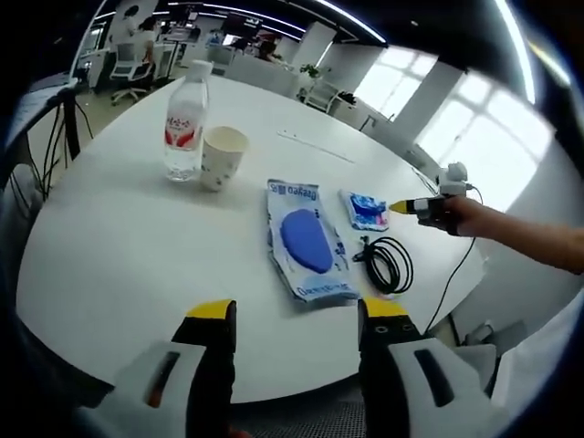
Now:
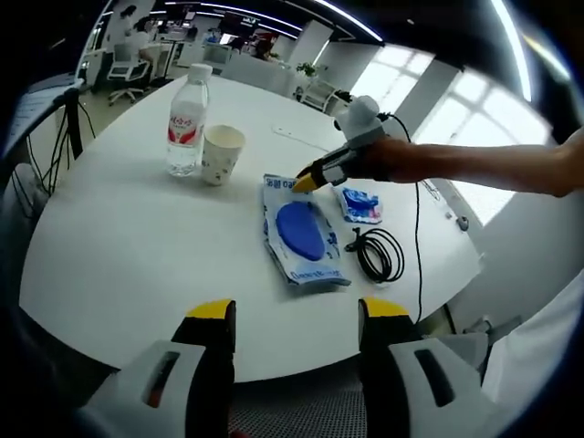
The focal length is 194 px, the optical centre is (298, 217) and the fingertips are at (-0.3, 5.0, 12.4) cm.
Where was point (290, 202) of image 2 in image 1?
[296, 209]
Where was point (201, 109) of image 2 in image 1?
[200, 109]
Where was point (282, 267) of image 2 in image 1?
[287, 282]
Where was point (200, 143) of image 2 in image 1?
[199, 146]
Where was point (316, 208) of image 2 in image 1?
[323, 216]
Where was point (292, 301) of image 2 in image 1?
[298, 317]
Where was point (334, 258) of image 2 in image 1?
[342, 270]
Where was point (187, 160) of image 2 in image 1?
[185, 164]
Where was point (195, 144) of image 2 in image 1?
[194, 147]
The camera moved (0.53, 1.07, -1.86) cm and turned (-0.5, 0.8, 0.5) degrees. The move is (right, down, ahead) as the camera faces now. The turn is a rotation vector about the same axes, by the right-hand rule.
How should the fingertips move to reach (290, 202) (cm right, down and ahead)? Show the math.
In image 1: (296, 209)
Lens distortion: small
With the camera's turn undone = (296, 209) rotated by (0.5, -0.8, -0.5) degrees = (293, 207)
Disparity in y = 207 − 202 = 5 px, too small to triangulate
Estimated depth ≈ 33.5 cm
Right of the camera = (x − centre x) × depth ÷ focal length = (290 − 298) × 33.5 ÷ 194 = -1.4 cm
Down from the camera = (y − centre y) × depth ÷ focal length = (202 − 217) × 33.5 ÷ 194 = -2.6 cm
Offset = (right, down, depth) − fingertips = (-1.4, -2.6, 33.5) − (-0.3, 5.0, 12.4) = (-1.1, -7.6, 21.1) cm
Between the fingers? no
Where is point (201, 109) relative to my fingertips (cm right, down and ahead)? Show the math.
In image 1: (200, 109)
Lens distortion: too large to triangulate
Estimated depth ≈ 20.1 cm
Right of the camera ≈ -12.7 cm
Down from the camera ≈ -14.3 cm
Offset = (right, down, depth) − fingertips = (-12.7, -14.3, 20.1) − (-0.3, 5.0, 12.4) = (-12.4, -19.3, 7.7) cm
Between the fingers? no
